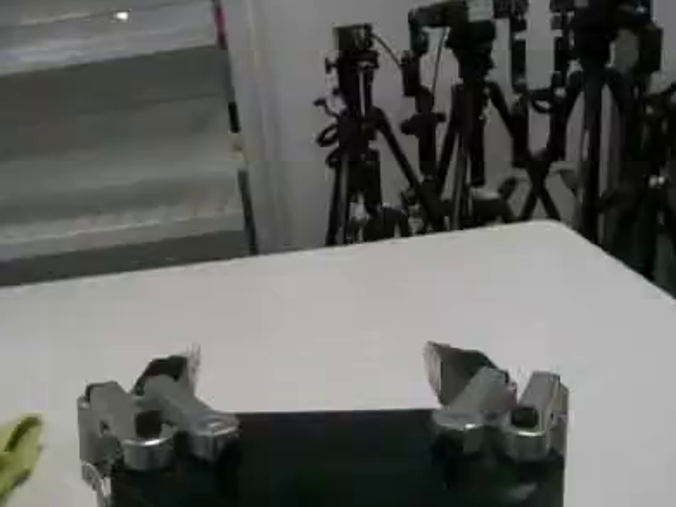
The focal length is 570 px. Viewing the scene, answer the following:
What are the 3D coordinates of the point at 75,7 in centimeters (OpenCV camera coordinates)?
(-65.8, -61.4, 137.6)

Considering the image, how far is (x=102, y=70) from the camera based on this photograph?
54.94 inches

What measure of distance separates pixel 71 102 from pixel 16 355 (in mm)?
1075

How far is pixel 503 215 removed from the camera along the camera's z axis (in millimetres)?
1354

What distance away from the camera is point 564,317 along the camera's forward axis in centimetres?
49.1

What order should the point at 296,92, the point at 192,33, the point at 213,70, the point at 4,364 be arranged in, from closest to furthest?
the point at 4,364
the point at 192,33
the point at 213,70
the point at 296,92

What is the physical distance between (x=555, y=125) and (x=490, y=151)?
0.559ft

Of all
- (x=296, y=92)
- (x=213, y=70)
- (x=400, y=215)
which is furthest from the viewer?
(x=296, y=92)

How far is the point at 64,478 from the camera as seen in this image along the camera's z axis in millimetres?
357

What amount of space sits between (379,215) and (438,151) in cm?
24.0

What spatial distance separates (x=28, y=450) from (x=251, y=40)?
1231 millimetres

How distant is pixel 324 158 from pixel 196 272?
3.321 feet

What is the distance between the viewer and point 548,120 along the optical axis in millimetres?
1512

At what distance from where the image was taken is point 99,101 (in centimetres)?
141.5

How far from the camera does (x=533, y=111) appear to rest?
1.500 metres

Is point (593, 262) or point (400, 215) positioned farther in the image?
point (400, 215)

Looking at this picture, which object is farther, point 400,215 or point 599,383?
point 400,215

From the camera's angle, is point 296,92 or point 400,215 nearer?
point 400,215

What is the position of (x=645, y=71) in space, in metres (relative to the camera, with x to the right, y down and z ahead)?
(0.593, -0.351, 1.129)

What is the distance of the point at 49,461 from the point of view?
1.225 ft

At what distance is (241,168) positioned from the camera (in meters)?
1.016

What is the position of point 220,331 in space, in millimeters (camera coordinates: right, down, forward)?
(-110, 72, 529)

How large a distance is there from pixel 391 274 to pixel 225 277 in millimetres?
191
